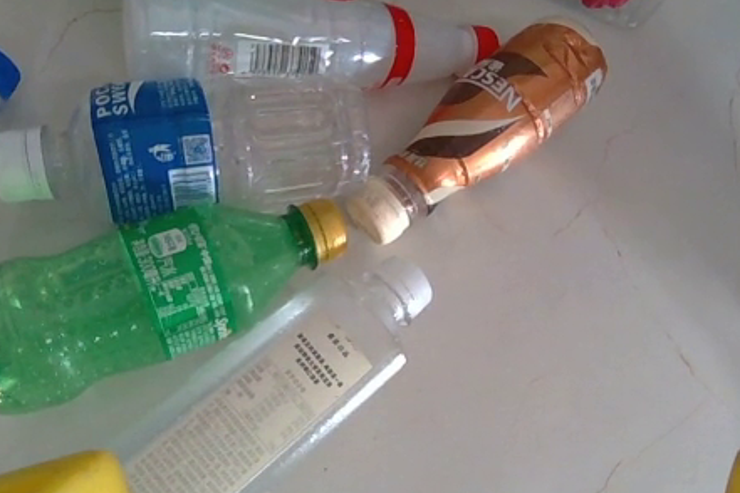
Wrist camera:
* **the green bottle seen at [113, 299] distance (gripper tips):** 198 mm.
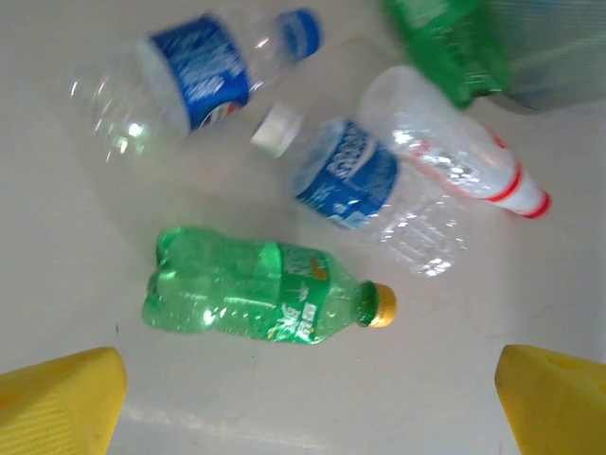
* **the blue-capped bottle seen at [194, 77] distance (gripper tips):** 164 mm.
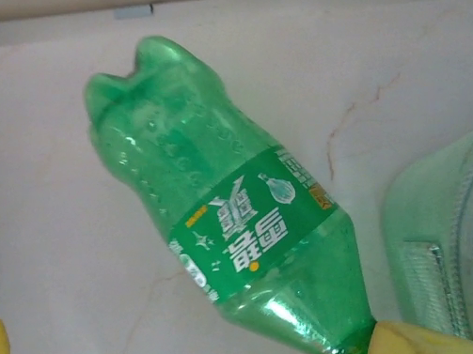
* **the green bottle seen at [233, 234] distance (gripper tips):** 39 mm.
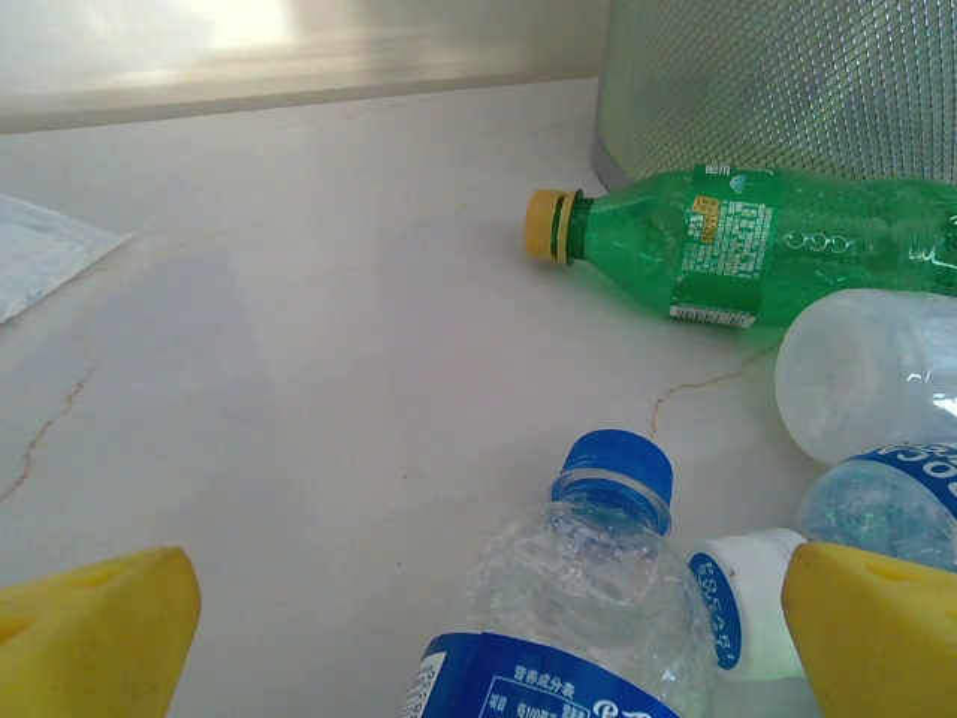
* **the yellow cap seen at [545, 226] distance (gripper tips):** 174 mm.
